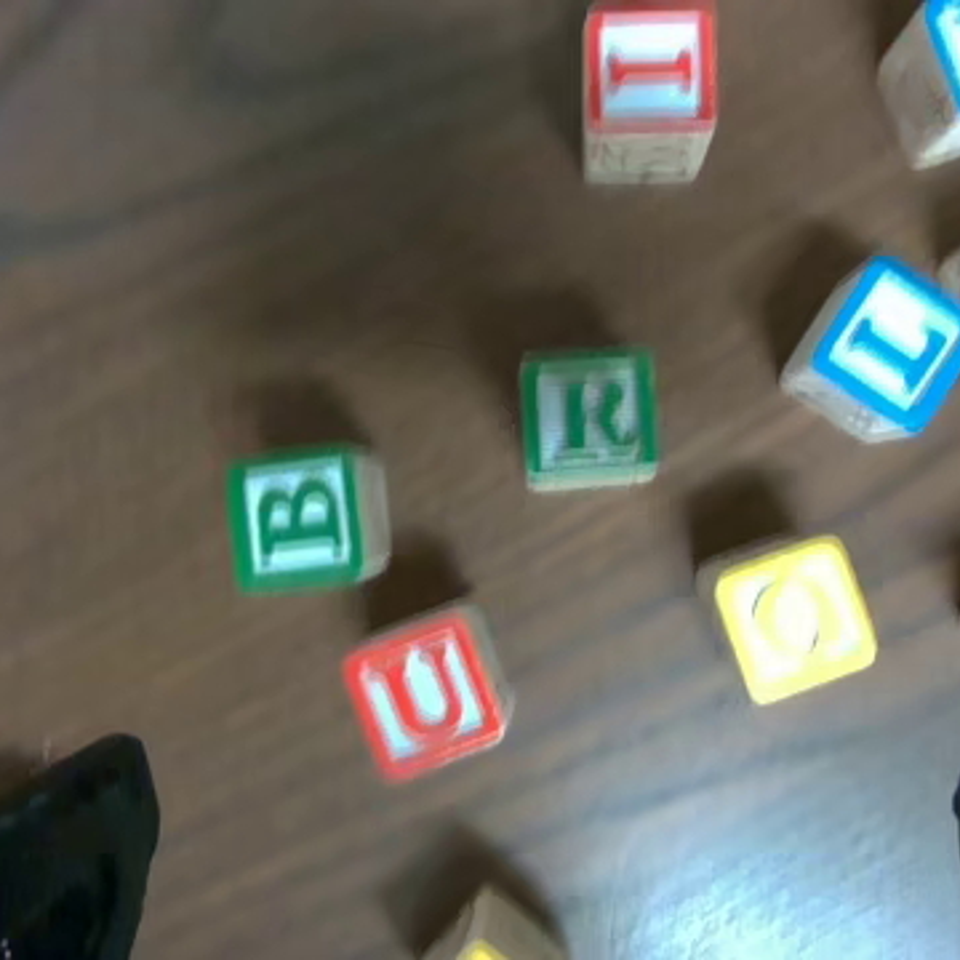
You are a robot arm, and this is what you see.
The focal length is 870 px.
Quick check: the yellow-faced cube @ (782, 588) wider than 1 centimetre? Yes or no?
yes
